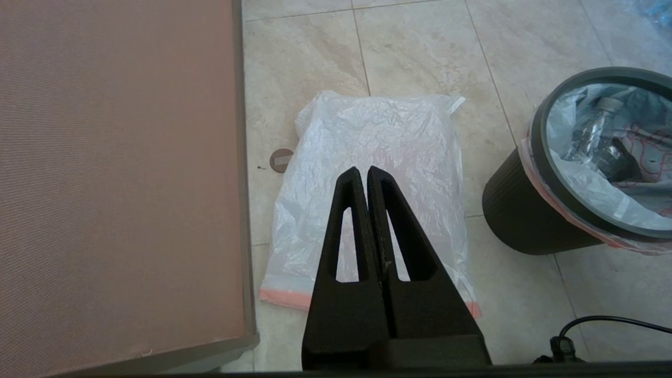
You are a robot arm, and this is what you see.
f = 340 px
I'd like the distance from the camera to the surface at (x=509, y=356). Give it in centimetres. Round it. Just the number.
63

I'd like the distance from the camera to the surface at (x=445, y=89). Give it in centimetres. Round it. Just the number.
82

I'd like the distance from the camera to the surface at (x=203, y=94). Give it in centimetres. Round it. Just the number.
55

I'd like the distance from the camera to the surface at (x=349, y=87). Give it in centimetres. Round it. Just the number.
83

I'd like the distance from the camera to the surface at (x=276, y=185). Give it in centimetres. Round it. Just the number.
72

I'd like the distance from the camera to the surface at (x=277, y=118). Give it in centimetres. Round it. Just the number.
79

